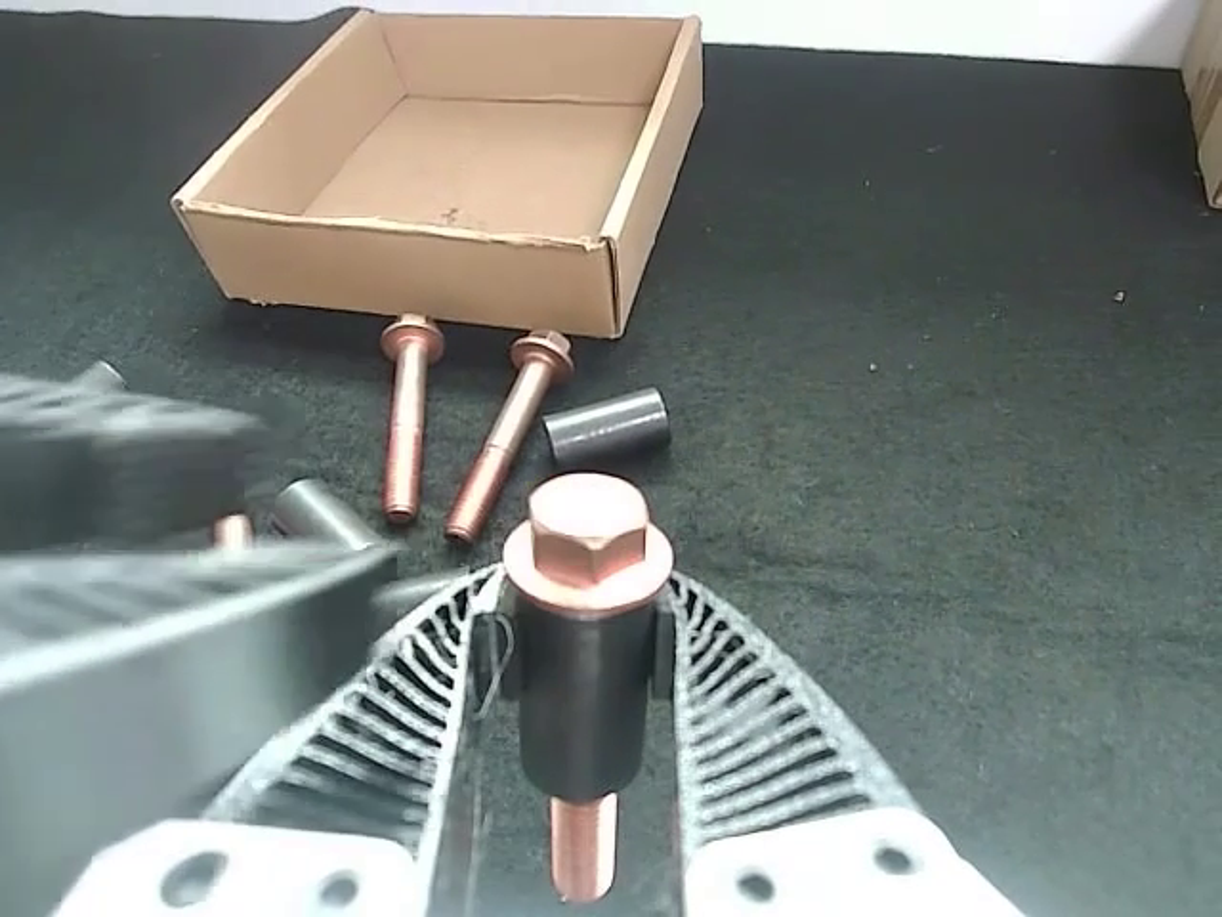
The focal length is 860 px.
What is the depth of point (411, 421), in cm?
27.4
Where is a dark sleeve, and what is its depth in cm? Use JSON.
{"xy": [577, 698], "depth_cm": 11.9}
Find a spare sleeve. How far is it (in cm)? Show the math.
Location: (608, 430)
Endpoints: (550, 448), (667, 417)
Size in the image = √((667 − 550)² + (448 − 417)²) = 121 px
Real size ≈ 3.6 cm
Depth = focal length × real size / size in the image = 860 × 3.6 / 121 = 25.6 cm
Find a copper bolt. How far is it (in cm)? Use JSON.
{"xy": [587, 541], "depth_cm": 10.9}
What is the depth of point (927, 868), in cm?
7.5
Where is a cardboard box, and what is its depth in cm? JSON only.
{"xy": [411, 258], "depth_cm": 28.6}
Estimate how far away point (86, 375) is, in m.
0.289
